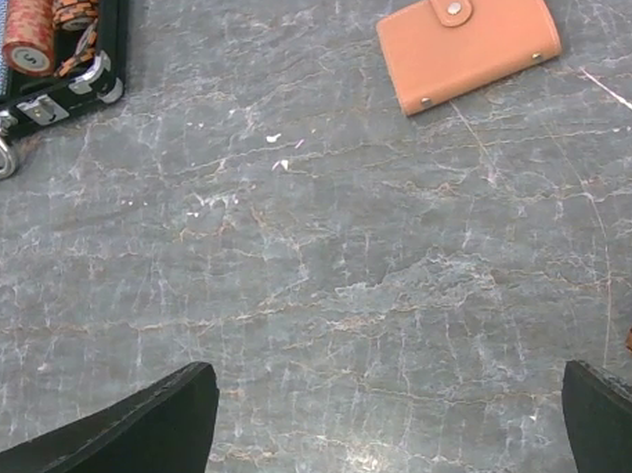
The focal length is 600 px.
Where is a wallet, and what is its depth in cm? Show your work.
Position in the image: (472, 33)
Edges: (388, 67), (544, 3)
Span in pixels = √((544 - 388)² + (67 - 3)²) = 169 px
Real span ≈ 10.3 cm
Depth = focal length × real span / span in pixels = 600 × 10.3 / 169 = 36.6 cm
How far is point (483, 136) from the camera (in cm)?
37.1
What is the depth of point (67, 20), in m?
0.47
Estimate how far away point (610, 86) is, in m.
0.36
